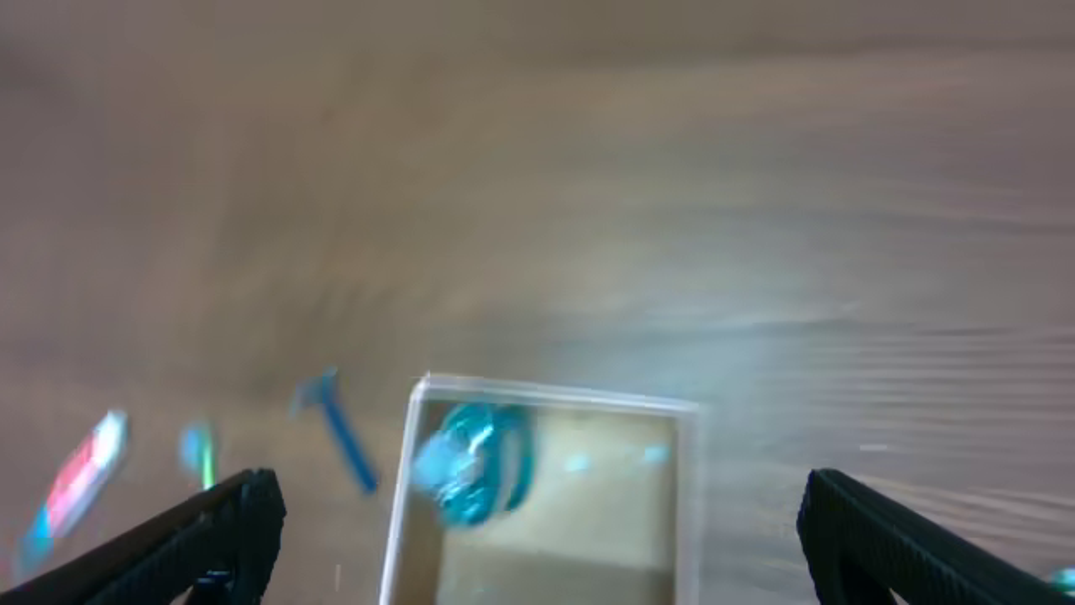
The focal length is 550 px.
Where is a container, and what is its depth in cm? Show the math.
Position in the image: (595, 545)
Edge pixels: (395, 489), (694, 489)
Size in the image = 694 − 395 = 299 px
True size ≈ 24.7 cm
Distance = focal length × true size / size in the image = 550 × 24.7 / 299 = 45.4 cm
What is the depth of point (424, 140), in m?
0.56
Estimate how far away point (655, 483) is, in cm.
42.5
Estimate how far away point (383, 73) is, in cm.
58.9
